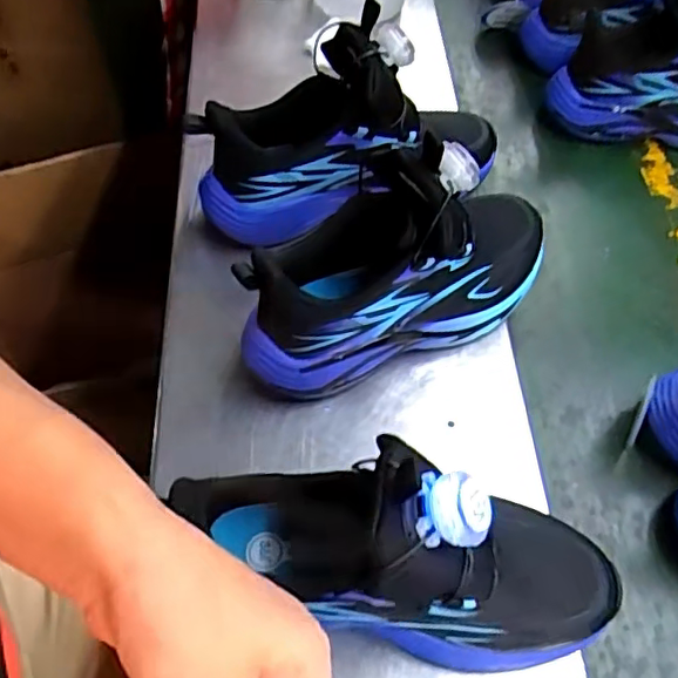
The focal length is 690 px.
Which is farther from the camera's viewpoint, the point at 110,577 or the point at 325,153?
the point at 325,153

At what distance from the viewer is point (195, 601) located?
0.709 feet

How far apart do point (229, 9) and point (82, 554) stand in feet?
1.89

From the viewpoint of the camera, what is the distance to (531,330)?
0.51 m

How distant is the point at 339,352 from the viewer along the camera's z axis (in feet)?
1.38

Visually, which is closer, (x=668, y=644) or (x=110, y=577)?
(x=110, y=577)

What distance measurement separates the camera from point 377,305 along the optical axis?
1.335ft

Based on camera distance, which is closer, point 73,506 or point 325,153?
point 73,506

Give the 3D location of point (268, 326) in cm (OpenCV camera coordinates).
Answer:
(-4.1, -0.7, 40.2)

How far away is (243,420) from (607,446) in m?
0.25

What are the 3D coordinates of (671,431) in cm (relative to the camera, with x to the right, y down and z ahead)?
(21.2, 5.9, 43.8)

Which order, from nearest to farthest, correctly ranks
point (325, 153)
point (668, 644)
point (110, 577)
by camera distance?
point (110, 577)
point (668, 644)
point (325, 153)

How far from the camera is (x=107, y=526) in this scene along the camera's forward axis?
8.71 inches

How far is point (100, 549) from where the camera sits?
218 mm

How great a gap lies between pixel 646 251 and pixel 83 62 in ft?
3.51

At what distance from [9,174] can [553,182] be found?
630 millimetres

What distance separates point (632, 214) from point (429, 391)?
0.890 ft

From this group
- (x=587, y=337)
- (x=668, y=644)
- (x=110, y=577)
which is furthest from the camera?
(x=587, y=337)

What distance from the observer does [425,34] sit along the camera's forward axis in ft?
2.27

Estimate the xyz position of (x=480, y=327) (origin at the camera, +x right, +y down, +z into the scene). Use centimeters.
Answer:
(9.7, -0.8, 47.0)

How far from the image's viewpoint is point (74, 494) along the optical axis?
0.22 m

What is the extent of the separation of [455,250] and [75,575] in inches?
10.81

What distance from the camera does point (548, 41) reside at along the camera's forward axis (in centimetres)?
65.4
